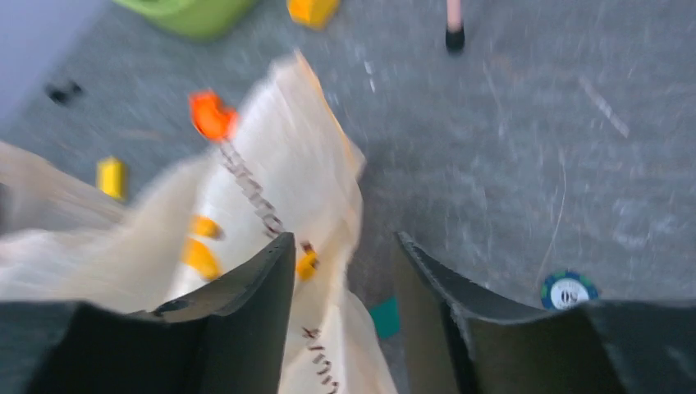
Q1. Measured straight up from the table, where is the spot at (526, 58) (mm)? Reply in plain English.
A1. Measured up from the table, the spot at (526, 58) is at 0 millimeters.

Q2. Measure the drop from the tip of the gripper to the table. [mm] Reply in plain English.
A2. The tool tip's height over the table is 178 millimeters.

